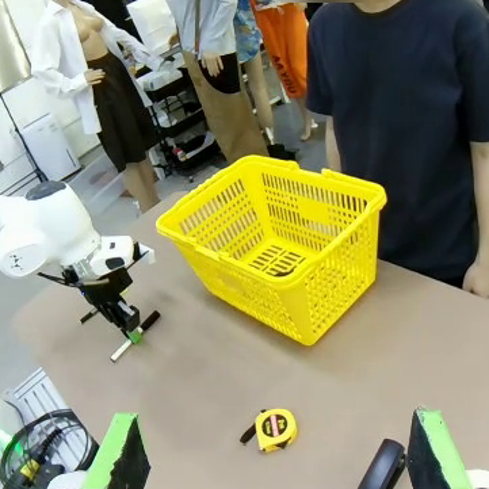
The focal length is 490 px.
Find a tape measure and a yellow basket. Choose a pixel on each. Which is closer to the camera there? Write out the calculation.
Tape measure: at (274, 427), depth ≈ 68.6 cm
Yellow basket: at (279, 237), depth ≈ 103.1 cm
Comparison: 68.6 < 103.1
Answer: tape measure
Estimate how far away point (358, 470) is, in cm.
61.8
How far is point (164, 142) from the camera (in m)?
3.435
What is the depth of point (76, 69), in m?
2.071
